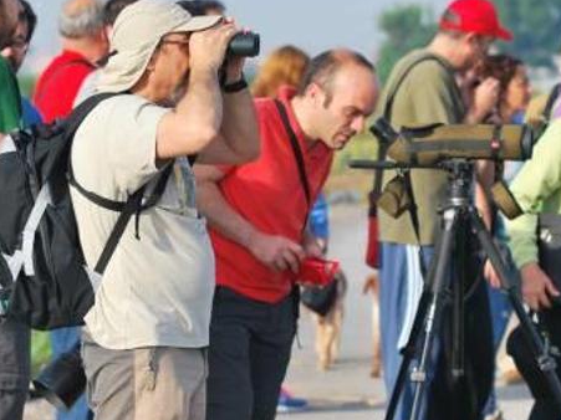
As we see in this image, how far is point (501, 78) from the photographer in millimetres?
20625

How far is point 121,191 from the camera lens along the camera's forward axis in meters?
10.1

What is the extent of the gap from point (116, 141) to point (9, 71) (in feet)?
6.05

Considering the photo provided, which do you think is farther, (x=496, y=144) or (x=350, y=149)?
(x=350, y=149)

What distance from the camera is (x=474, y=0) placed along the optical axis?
59.6ft

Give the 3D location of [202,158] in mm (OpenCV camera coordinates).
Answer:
(-203, -134, 10886)

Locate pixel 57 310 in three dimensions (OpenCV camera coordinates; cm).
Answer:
(-55, 25, 1035)

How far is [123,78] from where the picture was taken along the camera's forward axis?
10294 mm

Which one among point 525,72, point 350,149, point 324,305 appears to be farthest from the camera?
point 350,149

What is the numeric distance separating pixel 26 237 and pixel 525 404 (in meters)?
11.7

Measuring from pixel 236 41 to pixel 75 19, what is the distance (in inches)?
260

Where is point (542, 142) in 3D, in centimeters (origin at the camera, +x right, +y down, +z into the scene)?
(90, -23, 1439)

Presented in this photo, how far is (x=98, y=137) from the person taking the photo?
10075 mm

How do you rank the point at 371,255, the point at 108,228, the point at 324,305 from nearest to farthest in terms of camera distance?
the point at 108,228, the point at 324,305, the point at 371,255

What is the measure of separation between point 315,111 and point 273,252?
0.67 metres

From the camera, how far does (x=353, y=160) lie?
13.6 m

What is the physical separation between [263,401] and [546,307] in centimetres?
167

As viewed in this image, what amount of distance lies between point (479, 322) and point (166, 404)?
762 centimetres

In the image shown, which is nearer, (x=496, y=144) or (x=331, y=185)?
(x=496, y=144)

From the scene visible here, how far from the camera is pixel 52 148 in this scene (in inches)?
404

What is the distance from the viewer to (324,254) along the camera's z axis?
1523 centimetres

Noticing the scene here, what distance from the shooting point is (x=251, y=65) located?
11.8 meters

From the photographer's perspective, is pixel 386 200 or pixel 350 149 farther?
pixel 350 149
